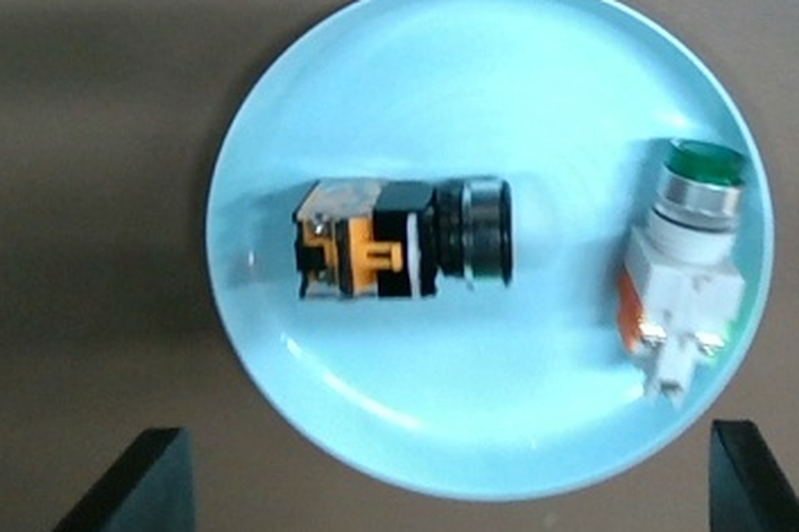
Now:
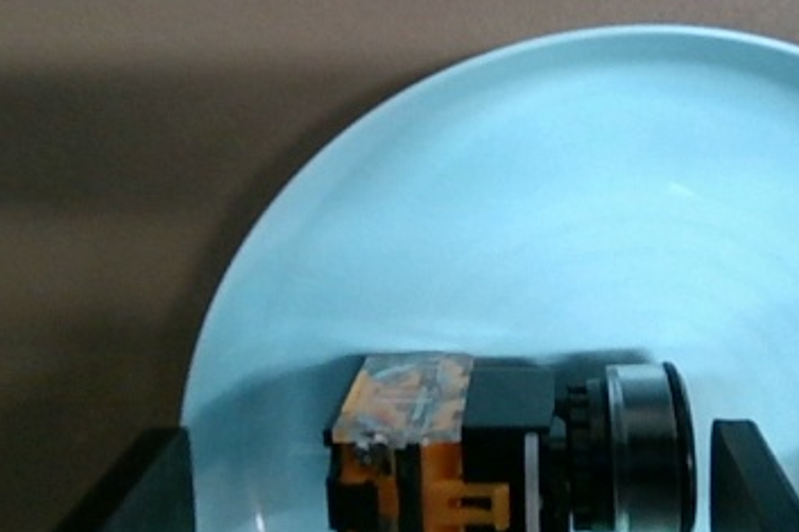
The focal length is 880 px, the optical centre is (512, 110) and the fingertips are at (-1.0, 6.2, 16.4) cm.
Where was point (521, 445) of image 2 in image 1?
[406, 220]
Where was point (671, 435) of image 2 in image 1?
[496, 218]
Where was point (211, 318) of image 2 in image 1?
[222, 154]
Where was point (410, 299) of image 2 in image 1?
[347, 144]
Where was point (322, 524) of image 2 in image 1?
[293, 270]
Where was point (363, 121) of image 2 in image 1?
[310, 32]
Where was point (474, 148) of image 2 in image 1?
[384, 49]
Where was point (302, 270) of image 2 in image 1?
[277, 127]
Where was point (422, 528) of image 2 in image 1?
[351, 271]
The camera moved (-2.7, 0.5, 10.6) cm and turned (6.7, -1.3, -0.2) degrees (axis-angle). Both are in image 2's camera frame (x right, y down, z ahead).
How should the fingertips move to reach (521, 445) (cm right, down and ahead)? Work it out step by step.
Same point in image 1: (406, 220)
Lens distortion: small
Without the rotation = (406, 220) rotated by (-6.7, 1.3, 0.2) degrees = (424, 326)
Disparity in y = 326 − 445 = -119 px
Pixels from centre = 326 − 110 = 216 px
Depth = (focal length × move down − pixels from centre × move ahead) ÷ disparity = (880 × 0.5 − 216 × 10.6) ÷ (-119) = (440 − 2289.6) ÷ (-119) = -1849.6 ÷ (-119) = 15.5 cm
Right of the camera = (x − centre x) × depth ÷ focal length = (521 − 512) × 15.5 ÷ 880 = 0.2 cm
Down from the camera = (y − centre y) × depth ÷ focal length = (445 − 110) × 15.5 ÷ 880 = 5.9 cm
From the fingertips = (right, down, depth) − fingertips = (0.2, 5.9, 15.5) − (-1.0, 6.2, 16.4) = (1.2, -0.3, -0.9) cm
Between the fingers? yes
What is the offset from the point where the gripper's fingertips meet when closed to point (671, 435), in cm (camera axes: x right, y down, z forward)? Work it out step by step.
Same point in image 1: (496, 218)
Lens distortion: small
Without the rotation = (496, 218) rotated by (-6.7, 1.3, 0.2) degrees = (515, 324)
Disparity in x = 515 − 671 = -156 px
Pixels from centre = 515 − 512 = 3 px
Depth = (focal length × move right − pixels from centre × move ahead) ÷ disparity = (880 × (-2.7) − 3 × 10.6) ÷ (-156) = (-2376 − 31.8) ÷ (-156) = -2407.8 ÷ (-156) = 15.4 cm
Right of the camera = (x − centre x) × depth ÷ focal length = (671 − 512) × 15.4 ÷ 880 = 2.8 cm
Down from the camera = (y − centre y) × depth ÷ focal length = (435 − 110) × 15.4 ÷ 880 = 5.7 cm
From the fingertips = (right, down, depth) − fingertips = (2.8, 5.7, 15.4) − (-1.0, 6.2, 16.4) = (3.8, -0.5, -1.0) cm
Between the fingers? maybe
